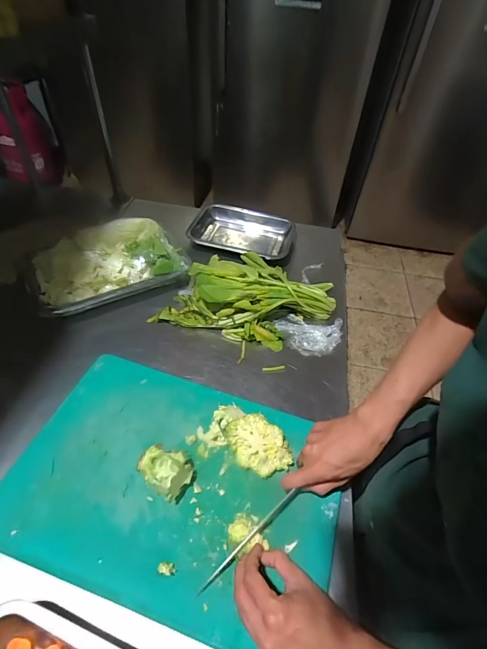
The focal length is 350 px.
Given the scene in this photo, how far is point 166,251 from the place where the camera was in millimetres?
744

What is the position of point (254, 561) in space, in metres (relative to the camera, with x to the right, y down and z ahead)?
(0.013, 0.269, 0.400)

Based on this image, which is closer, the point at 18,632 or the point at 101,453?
the point at 18,632

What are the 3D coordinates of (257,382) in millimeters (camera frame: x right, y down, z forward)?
(26, 104, 624)

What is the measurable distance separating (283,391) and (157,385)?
219 mm

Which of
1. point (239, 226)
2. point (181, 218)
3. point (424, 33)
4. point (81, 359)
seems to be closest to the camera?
point (81, 359)

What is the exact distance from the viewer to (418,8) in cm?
140.6

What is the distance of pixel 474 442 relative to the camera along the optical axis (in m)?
0.27

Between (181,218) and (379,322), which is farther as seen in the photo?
(379,322)

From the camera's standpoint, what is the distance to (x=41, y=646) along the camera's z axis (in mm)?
383

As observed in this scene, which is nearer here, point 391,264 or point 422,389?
point 422,389

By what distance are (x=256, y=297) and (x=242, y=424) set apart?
0.876 feet

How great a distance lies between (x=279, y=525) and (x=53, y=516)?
29.1 cm

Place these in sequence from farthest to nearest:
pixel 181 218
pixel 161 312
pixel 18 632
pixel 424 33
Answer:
1. pixel 424 33
2. pixel 181 218
3. pixel 161 312
4. pixel 18 632

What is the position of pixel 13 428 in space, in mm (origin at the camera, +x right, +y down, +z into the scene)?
(-356, 162, 558)

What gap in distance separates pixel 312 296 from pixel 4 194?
0.84 metres

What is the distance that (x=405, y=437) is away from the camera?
1.374 feet

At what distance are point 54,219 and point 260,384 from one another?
728mm

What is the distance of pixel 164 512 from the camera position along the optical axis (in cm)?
47.2

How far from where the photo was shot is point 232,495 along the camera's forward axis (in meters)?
0.49

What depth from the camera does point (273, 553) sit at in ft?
1.40

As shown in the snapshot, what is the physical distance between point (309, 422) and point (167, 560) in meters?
0.27

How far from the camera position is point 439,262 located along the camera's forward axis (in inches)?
84.69
